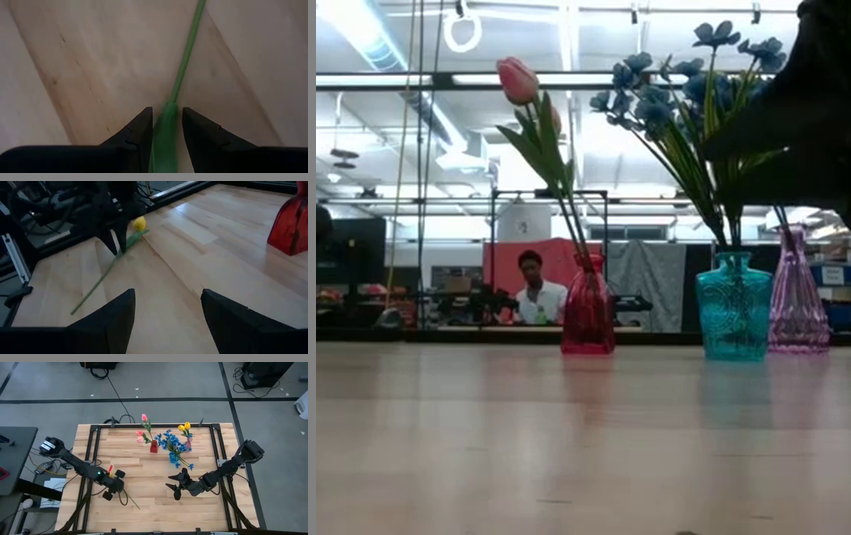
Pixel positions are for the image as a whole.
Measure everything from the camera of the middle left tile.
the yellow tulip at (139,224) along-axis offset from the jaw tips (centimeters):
38.0
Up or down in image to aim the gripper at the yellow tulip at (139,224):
up
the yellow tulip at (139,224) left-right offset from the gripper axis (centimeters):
left by 5.8
